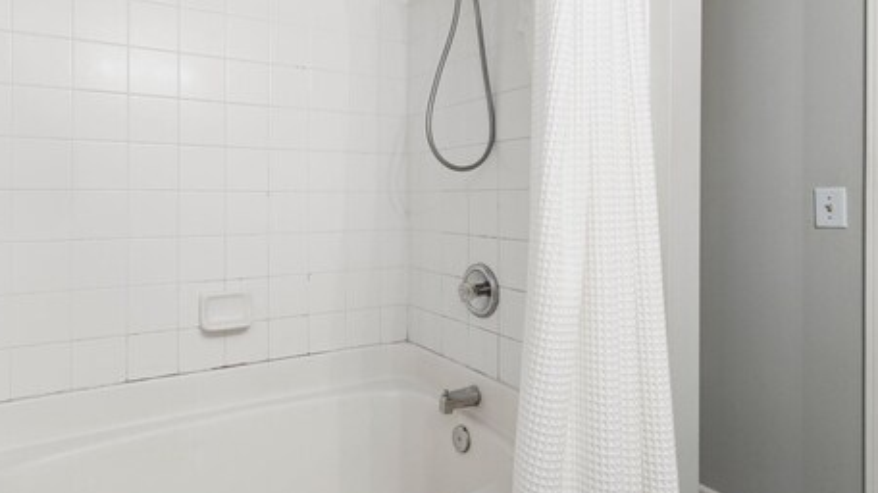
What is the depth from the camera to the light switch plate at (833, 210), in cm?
147.1
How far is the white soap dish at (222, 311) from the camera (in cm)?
149.4
